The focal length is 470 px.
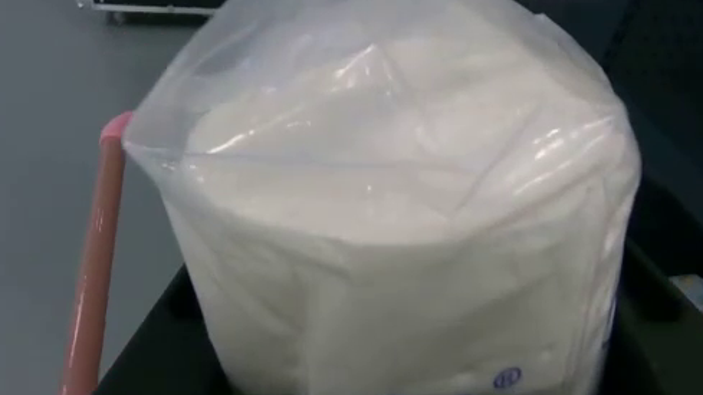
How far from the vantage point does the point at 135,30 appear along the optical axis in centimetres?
224.0

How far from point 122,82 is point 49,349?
1.138 metres

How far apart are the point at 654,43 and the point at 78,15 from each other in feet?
8.018

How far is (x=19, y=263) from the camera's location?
1399 mm

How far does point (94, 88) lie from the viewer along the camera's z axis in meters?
1.935

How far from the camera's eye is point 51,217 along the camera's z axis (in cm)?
151.0

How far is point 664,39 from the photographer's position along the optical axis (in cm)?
60.0

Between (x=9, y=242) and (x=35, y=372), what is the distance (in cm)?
44.7

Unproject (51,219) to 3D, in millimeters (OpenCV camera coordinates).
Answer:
(-916, 66, 1506)

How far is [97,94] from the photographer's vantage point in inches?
75.44

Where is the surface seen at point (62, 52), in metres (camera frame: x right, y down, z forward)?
(-1.215, -0.614, 2.074)

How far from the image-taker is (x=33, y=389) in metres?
1.174

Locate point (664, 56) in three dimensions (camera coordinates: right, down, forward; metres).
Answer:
(0.420, -0.189, 0.617)

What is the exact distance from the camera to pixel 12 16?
7.287ft

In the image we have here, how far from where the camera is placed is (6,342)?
124.8 cm

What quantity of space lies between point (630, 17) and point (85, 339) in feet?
2.189
